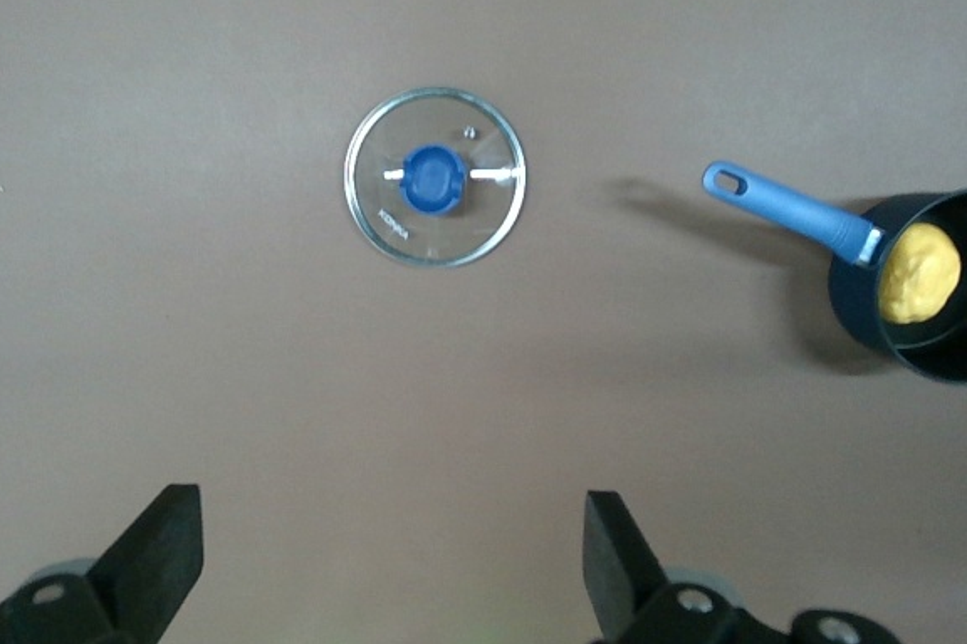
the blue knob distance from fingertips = 17.1 inches
